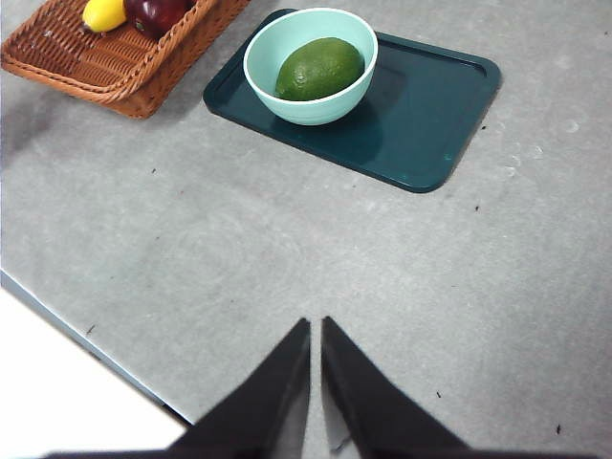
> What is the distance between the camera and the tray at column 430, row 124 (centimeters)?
About 39.5 cm.
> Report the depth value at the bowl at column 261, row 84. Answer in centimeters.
Its depth is about 40.4 cm.
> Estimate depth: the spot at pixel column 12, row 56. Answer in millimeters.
The spot at pixel column 12, row 56 sits about 454 mm away.
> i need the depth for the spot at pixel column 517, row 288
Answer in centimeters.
That's 31.9 cm.
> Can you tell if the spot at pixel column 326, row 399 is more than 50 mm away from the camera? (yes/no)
Yes
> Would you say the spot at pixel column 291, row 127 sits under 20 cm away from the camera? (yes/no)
No
